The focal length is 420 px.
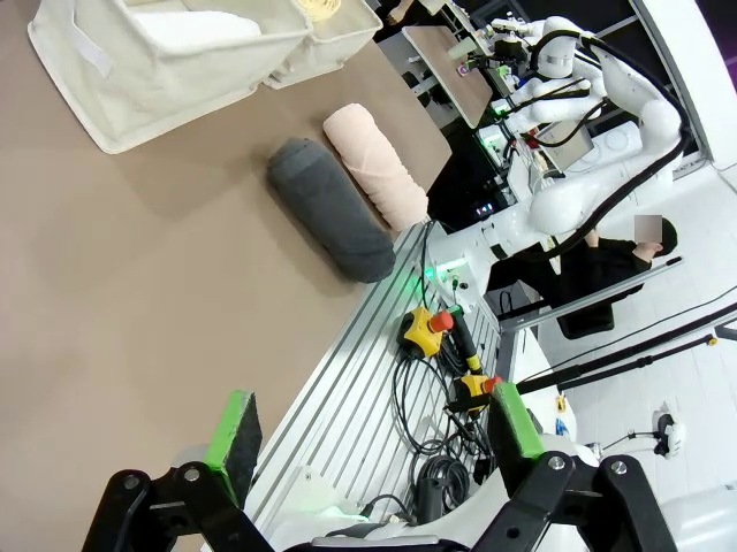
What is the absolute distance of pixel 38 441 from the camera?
0.216m

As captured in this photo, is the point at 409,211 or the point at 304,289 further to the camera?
the point at 409,211

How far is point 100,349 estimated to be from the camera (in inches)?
11.16

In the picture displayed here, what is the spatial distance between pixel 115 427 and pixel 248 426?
0.227 meters

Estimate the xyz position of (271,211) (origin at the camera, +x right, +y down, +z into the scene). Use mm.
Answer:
(-116, -86, 488)

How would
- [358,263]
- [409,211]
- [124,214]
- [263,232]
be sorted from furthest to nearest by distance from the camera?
[409,211], [358,263], [263,232], [124,214]

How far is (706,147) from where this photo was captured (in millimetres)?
3229

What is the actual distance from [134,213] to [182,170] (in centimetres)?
8.3

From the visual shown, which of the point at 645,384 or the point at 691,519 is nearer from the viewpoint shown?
the point at 691,519

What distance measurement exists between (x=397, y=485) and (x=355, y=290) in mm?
377

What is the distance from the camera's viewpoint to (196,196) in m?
0.411

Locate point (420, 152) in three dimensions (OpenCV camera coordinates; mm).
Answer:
(119, -295, 910)

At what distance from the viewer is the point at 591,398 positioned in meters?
2.382

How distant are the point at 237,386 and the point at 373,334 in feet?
1.427

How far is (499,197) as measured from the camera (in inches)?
83.74

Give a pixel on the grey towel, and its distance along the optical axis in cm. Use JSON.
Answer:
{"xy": [329, 211], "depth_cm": 48.8}

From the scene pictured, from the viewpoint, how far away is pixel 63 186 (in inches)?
11.58

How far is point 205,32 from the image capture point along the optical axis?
0.392 m
